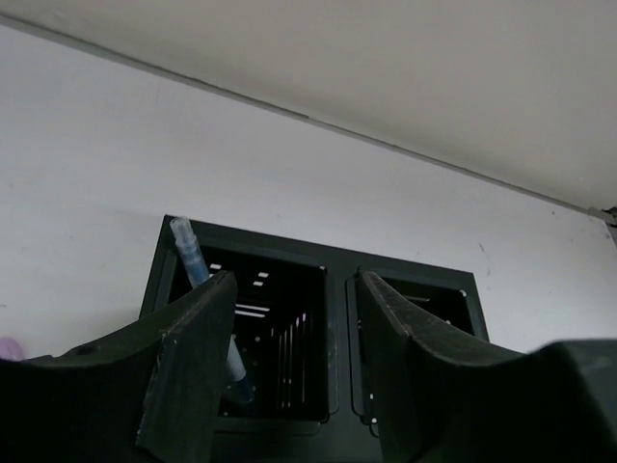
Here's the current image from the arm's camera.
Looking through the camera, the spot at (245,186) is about 37 centimeters away.
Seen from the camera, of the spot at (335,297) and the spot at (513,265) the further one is the spot at (513,265).
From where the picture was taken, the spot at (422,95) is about 44 centimeters away.
